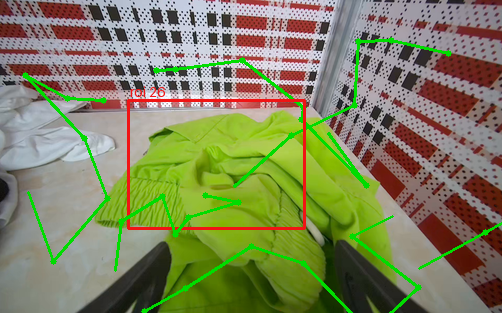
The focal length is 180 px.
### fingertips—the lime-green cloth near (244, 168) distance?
Approximately 8.4 cm.

